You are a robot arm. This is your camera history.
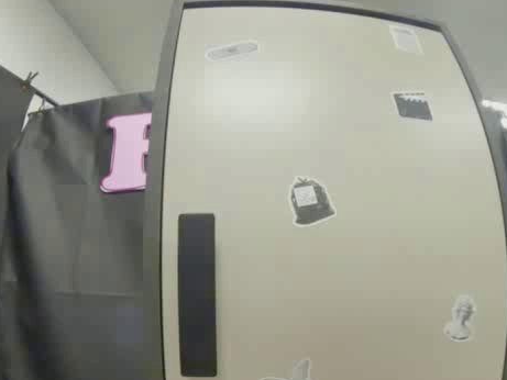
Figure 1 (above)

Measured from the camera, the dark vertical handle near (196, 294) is 294 mm away.
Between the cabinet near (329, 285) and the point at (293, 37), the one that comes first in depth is the cabinet near (329, 285).
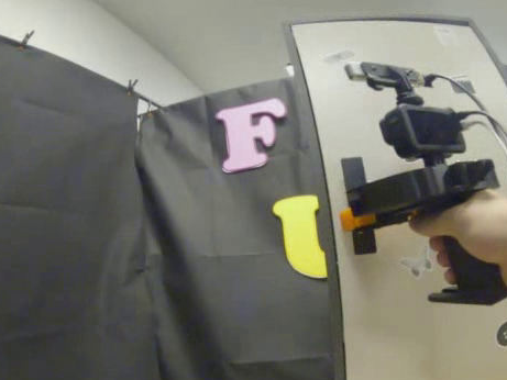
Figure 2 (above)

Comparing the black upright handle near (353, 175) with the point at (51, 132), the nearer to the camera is the black upright handle near (353, 175).
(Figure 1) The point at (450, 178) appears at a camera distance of 357 mm.
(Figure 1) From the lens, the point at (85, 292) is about 919 mm away.
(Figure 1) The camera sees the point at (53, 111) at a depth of 1193 mm.
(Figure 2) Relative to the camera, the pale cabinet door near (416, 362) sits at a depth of 444 mm.
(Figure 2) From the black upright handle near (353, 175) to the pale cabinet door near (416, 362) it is 346 mm.
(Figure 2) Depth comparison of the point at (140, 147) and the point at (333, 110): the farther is the point at (140, 147).
